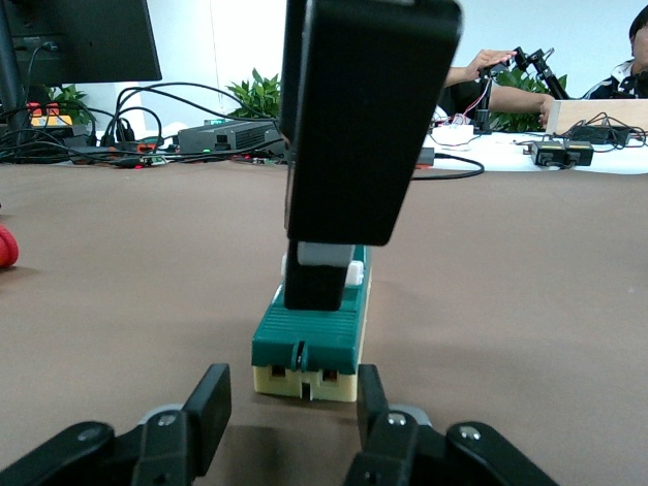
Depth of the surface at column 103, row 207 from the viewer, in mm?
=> 463 millimeters.
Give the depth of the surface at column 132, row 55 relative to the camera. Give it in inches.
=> That's 31.7 inches.
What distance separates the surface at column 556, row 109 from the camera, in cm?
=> The depth is 110.3 centimeters.
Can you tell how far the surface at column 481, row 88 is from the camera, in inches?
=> Around 48.6 inches.
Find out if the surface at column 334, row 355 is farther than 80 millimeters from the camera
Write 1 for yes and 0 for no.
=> 1
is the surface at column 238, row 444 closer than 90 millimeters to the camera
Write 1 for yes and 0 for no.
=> 0
